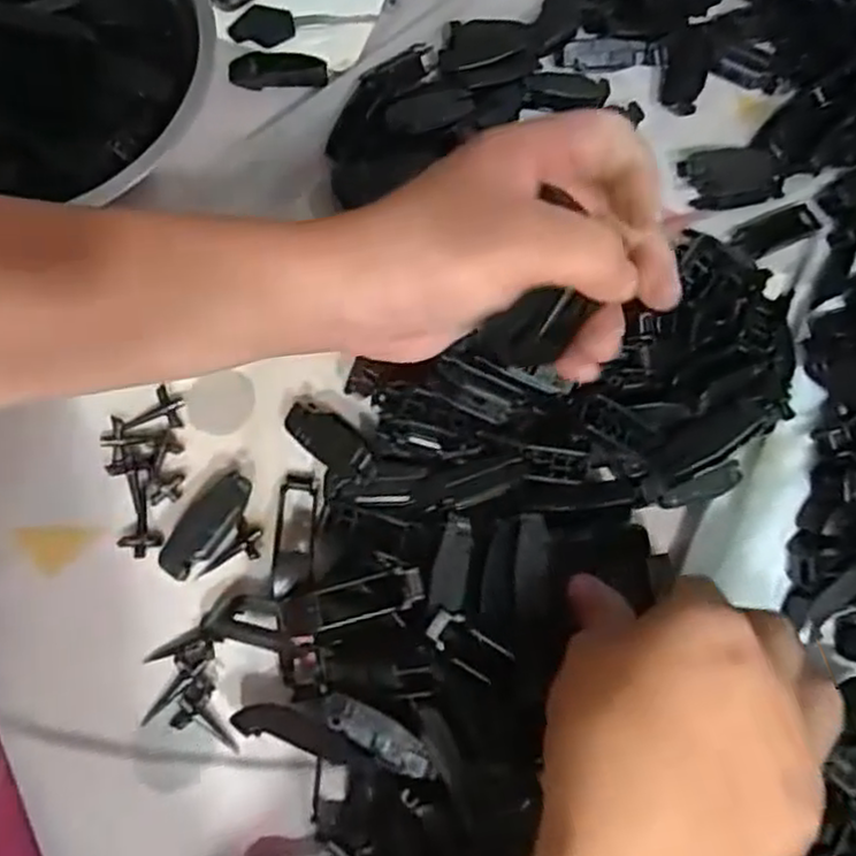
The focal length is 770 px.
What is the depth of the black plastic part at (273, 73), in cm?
43.1
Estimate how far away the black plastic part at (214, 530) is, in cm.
33.3
